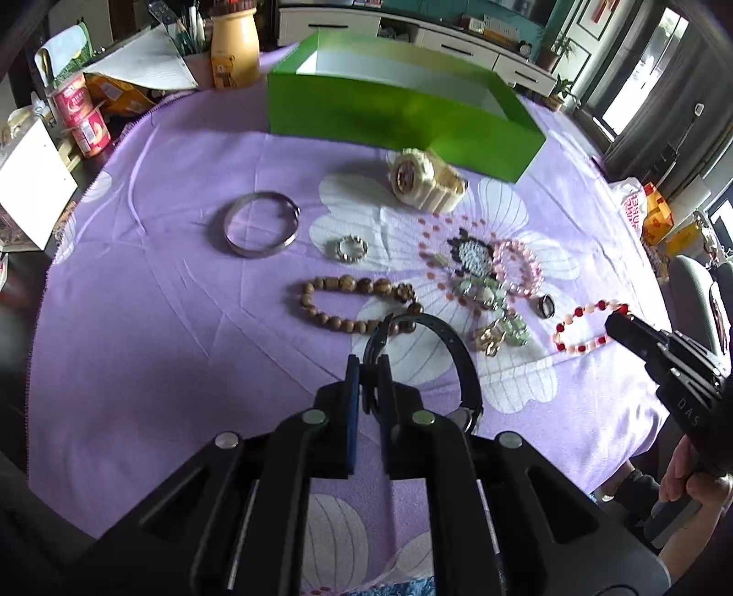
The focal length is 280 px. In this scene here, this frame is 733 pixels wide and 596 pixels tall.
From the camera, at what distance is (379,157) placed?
0.831 feet

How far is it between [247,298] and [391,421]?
0.132m

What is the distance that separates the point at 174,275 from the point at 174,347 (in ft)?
0.176

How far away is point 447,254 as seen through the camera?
0.707 feet

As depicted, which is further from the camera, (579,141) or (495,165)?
(579,141)

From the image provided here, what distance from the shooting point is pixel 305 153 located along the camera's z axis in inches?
9.43

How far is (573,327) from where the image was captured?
208 mm

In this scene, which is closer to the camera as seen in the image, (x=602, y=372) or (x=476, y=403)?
(x=476, y=403)

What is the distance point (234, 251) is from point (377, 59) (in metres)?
0.358

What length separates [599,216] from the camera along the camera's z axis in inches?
12.05

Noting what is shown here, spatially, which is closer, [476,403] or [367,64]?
[476,403]

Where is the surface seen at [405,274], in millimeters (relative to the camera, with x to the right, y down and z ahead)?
(28, -12, 200)

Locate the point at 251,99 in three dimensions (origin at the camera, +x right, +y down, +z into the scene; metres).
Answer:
(-0.147, -0.244, 0.277)

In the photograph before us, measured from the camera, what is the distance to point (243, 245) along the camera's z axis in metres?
0.189

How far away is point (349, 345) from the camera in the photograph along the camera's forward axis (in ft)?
0.564

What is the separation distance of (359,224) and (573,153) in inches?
19.53

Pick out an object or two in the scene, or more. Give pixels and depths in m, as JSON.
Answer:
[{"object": "black watch", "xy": [468, 374], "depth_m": 0.131}]

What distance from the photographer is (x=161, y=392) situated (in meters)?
0.134
